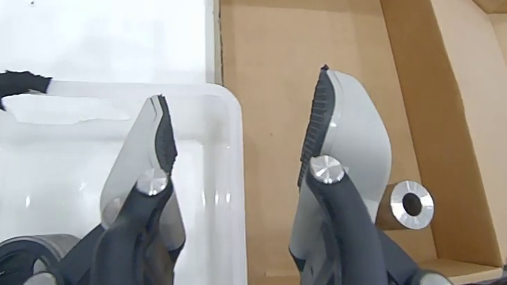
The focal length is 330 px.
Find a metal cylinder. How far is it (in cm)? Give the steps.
Position in the image: (406, 205)
Endpoints: (404, 180), (404, 228)
Size in the image = 228 - 180 = 48 px
Real size: about 3.7 cm
Distance from the camera = focal length * real size / size in the image = 330 * 3.7 / 48 = 25.4 cm
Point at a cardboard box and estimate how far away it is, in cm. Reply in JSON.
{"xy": [434, 30], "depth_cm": 32.4}
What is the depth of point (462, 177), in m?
0.284
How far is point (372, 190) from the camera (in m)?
0.098
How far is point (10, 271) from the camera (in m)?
0.189
